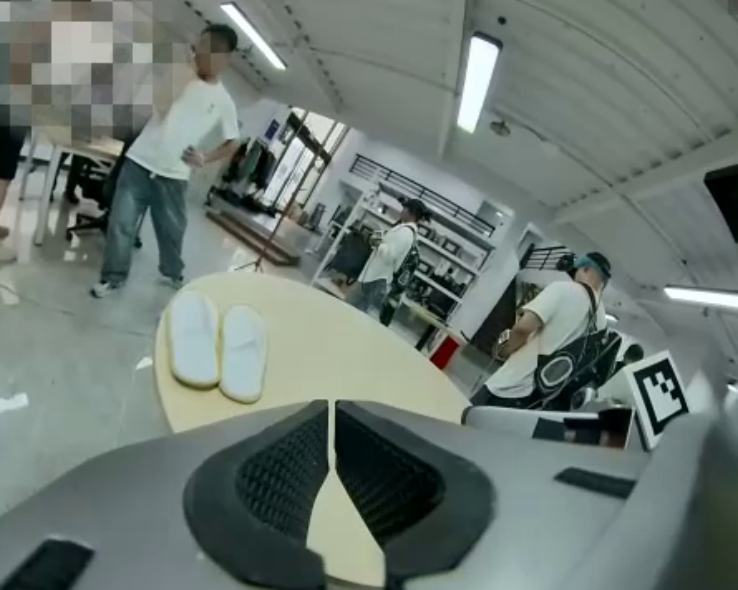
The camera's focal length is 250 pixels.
real distance the point at x=339, y=290 to the point at x=383, y=262 - 5 ft
dist the point at x=169, y=289 to the point at x=398, y=85 - 11 ft
the point at x=398, y=85 depth from viewpoint - 8 ft
closer to viewer the point at x=317, y=343 vs the point at x=169, y=289 - The point at x=317, y=343
